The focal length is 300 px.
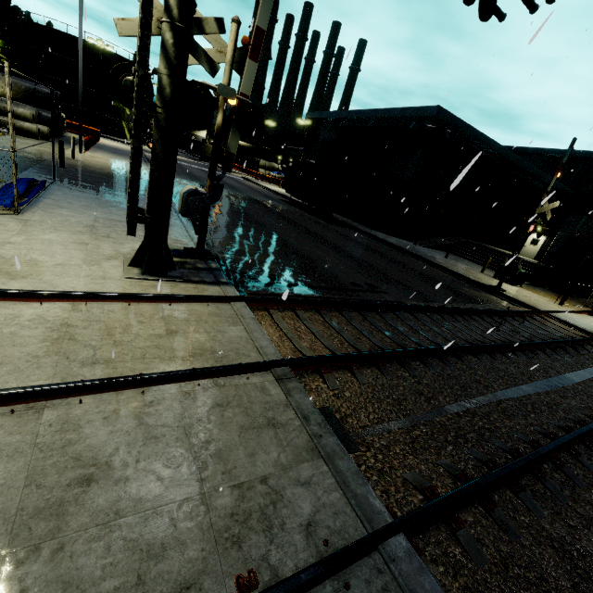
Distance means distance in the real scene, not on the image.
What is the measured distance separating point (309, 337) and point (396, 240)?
2157 cm

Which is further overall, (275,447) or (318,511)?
(275,447)

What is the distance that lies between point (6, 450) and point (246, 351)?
2.73 metres

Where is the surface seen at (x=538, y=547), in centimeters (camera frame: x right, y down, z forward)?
(252, 260, 308)

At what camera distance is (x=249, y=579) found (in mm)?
2064

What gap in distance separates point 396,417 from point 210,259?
5.77 metres

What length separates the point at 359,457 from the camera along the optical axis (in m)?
3.58

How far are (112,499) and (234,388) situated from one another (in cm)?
166

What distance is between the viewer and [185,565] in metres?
2.07

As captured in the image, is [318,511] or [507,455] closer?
[318,511]

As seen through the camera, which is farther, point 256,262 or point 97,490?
point 256,262

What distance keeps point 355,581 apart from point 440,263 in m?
20.1

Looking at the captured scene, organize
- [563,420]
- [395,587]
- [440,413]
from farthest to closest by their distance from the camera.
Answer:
[563,420] → [440,413] → [395,587]

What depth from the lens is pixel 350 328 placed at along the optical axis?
6816 millimetres

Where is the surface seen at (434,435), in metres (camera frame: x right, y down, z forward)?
(2.00, 2.03, 4.31)

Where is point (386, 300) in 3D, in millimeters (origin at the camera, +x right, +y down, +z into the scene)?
(2995, 138, 9828)

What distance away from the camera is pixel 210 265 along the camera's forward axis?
24.6 ft

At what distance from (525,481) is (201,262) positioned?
7.33 m

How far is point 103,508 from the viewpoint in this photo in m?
2.25

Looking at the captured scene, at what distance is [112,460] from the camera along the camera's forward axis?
8.45ft

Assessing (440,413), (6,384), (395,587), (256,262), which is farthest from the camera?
(256,262)

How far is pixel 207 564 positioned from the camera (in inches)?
83.1

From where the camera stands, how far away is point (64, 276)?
512 cm
